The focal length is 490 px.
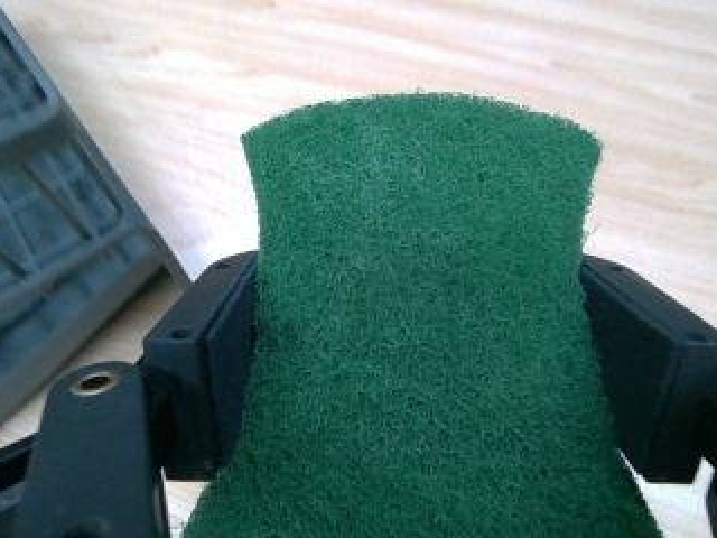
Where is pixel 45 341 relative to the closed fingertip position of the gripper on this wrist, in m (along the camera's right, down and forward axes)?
(-0.116, 0.018, 0.052)

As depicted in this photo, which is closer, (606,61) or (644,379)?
(644,379)

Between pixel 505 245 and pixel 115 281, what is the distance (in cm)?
13.4

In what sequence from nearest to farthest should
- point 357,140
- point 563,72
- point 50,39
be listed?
point 357,140, point 563,72, point 50,39

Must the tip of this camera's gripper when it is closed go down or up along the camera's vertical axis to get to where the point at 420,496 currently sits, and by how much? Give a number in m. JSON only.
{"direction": "down", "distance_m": 0.027}

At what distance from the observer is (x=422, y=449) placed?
7.4 cm

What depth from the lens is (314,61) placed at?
0.908 ft

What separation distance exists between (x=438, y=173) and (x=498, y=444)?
0.154ft

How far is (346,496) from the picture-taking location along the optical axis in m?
0.07

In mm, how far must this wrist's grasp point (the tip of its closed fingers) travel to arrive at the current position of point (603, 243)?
137

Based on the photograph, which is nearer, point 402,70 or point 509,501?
point 509,501

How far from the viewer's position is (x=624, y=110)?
249 mm

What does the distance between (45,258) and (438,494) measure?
0.14 metres

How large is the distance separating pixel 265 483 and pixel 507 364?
1.67 inches

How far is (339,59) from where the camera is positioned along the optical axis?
0.28 metres

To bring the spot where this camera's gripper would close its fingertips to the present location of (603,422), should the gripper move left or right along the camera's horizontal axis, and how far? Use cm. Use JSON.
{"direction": "right", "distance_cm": 2.7}

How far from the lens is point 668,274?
200 mm

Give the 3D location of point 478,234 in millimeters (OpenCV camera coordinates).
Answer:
(21, -6, 84)

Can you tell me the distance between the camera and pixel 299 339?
0.271ft

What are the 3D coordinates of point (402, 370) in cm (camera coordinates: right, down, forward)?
(0.7, 1.6, 7.8)

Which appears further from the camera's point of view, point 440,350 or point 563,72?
point 563,72

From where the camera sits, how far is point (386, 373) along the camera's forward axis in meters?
0.08

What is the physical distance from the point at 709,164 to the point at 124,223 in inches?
10.09

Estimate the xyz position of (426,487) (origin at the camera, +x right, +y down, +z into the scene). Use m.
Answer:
(0.010, 0.033, 0.072)

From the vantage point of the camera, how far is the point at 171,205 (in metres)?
0.23

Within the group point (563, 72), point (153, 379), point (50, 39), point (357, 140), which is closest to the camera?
point (153, 379)
